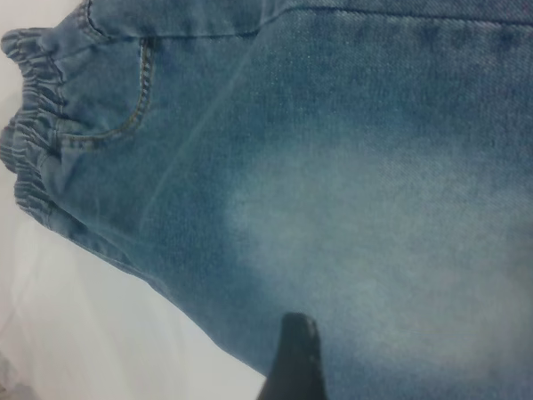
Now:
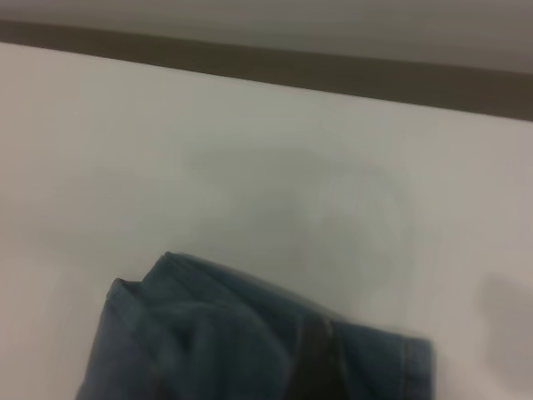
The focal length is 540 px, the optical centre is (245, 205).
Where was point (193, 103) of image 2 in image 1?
out of view
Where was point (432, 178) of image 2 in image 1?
out of view
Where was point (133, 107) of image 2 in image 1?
out of view
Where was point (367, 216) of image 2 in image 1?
out of view
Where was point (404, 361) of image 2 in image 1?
out of view
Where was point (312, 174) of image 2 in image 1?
out of view
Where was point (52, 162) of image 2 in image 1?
out of view
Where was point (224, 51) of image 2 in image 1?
out of view
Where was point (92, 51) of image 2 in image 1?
out of view
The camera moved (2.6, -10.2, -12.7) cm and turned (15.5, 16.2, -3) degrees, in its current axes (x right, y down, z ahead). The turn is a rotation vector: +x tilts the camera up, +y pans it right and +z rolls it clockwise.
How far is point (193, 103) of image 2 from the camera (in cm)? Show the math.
Match in image 1: out of view, so can't triangulate
Depth ≈ 47.0 cm
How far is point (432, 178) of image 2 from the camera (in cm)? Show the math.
Match in image 1: out of view, so can't triangulate
Depth ≈ 36.7 cm
